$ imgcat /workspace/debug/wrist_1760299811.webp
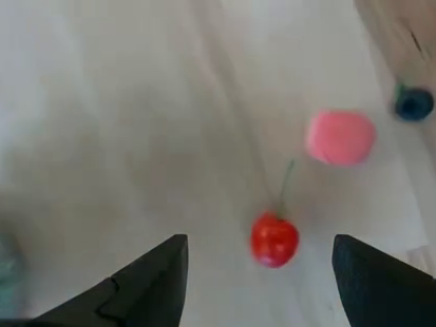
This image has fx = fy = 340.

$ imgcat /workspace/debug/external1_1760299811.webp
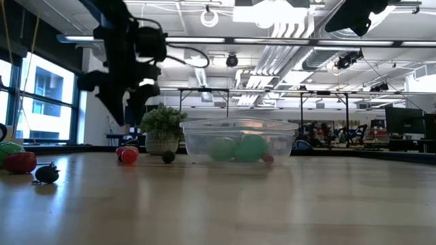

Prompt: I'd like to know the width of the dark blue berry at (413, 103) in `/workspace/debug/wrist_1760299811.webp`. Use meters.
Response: 0.016 meters

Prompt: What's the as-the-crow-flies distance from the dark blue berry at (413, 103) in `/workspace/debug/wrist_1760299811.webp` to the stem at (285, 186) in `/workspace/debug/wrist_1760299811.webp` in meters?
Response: 0.069 meters

